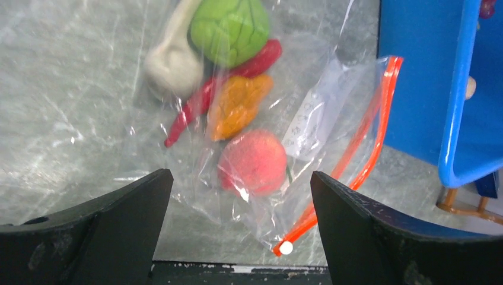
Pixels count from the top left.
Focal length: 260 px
<question>Suppose the picture is drawn on a screen starting at its top row. Which shows up first, the red chili at (255,66) or the orange zip strip?</question>
<answer>the red chili</answer>
<question>Which side of the orange zip strip do I put my fingers on to slide it farther from the gripper, right or left, in the camera view?</question>
<answer>left</answer>
<question>If you scatter-plot the objects' pixel coordinates on matplotlib's default y-up axes without inverting them, which of the orange zip strip or the red chili at (255,66) is plotted lower?</question>
<answer>the red chili</answer>
<question>Would the left-right distance between the orange zip strip and the green ball start shrinking if the orange zip strip rolled toward the right of the picture?</question>
<answer>no</answer>
